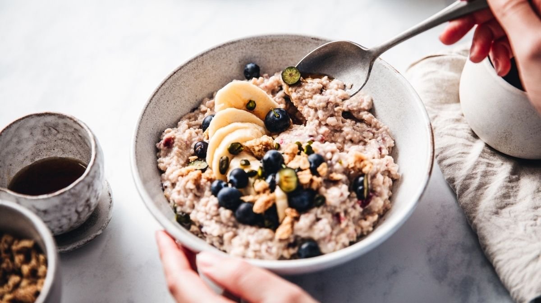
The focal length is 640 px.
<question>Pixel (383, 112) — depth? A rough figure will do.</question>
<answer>About 38 cm.</answer>
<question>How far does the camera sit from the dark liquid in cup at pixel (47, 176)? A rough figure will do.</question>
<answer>About 36 cm.</answer>
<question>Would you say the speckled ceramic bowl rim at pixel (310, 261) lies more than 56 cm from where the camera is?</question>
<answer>Nope.</answer>
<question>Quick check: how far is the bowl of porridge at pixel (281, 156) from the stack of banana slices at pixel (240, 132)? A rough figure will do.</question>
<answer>About 3 cm.</answer>
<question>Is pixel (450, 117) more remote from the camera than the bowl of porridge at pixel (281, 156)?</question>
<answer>Yep.</answer>
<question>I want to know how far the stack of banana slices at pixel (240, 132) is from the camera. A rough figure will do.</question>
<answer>About 35 cm.</answer>
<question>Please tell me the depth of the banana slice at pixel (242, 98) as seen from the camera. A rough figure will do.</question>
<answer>About 37 cm.</answer>
